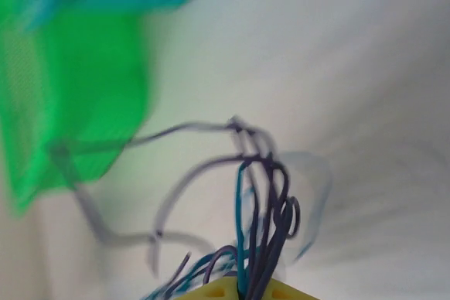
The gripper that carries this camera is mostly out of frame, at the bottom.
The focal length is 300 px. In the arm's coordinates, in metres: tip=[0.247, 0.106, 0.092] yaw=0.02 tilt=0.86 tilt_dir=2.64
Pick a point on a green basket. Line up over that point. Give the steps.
Green basket: pixel (74, 73)
Where the gripper would land: (367, 244)
Offset right in the image ≈ -0.183 m
Offset up in the image ≈ 0.104 m
Image right, in the arm's axes = (cos(yaw), sin(yaw)) = (cos(0.02), sin(0.02)) = (1.000, 0.020)
Image up, in the arm's axes = (-sin(yaw), cos(yaw)) = (-0.020, 1.000)
Move = offset right · image right + offset up · image up = -0.183 · (1.000, 0.020) + 0.104 · (-0.020, 1.000) = (-0.185, 0.100) m
Target = tip + move = (0.247, 0.106) + (-0.185, 0.100) = (0.062, 0.206) m
Distance to move = √((-0.185)² + 0.100²) = 0.210 m
Lined up before moving (within 0.02 m)? 0.210 ≥ 0.02, so no
